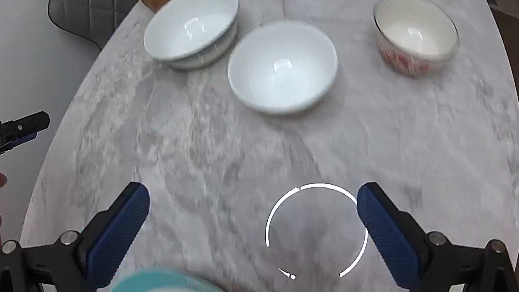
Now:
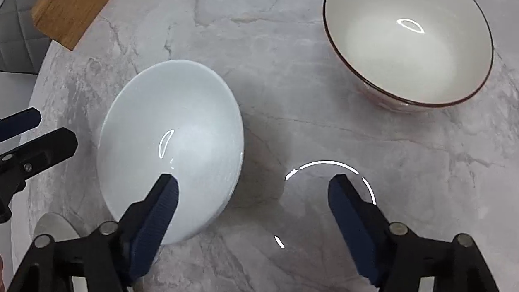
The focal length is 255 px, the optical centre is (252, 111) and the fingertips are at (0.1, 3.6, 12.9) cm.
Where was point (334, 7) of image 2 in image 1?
[379, 15]
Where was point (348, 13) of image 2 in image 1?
[384, 20]
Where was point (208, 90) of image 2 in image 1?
[311, 40]
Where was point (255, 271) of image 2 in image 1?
[322, 159]
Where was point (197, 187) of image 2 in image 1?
[291, 93]
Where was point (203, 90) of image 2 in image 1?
[307, 40]
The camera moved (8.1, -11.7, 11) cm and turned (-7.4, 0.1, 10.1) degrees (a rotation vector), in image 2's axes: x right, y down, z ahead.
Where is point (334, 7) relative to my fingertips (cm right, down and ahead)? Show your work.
Match in image 1: (379, 15)
Lens distortion: too large to triangulate
Depth ≈ 15.0 cm
Right of the camera ≈ 5.4 cm
Down from the camera ≈ -6.8 cm
From the fingertips = (right, down, depth) - fingertips = (5.4, -6.8, 15.0) - (0.1, 3.6, 12.9) = (5.3, -10.4, 2.1) cm
Between the fingers? no
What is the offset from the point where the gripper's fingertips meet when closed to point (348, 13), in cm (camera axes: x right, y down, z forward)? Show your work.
Match in image 1: (384, 20)
Lens distortion: too large to triangulate
Depth ≈ 16.3 cm
Right of the camera ≈ 6.9 cm
Down from the camera ≈ -7.0 cm
From the fingertips = (right, down, depth) - fingertips = (6.9, -7.0, 16.3) - (0.1, 3.6, 12.9) = (6.8, -10.6, 3.4) cm
Between the fingers? no
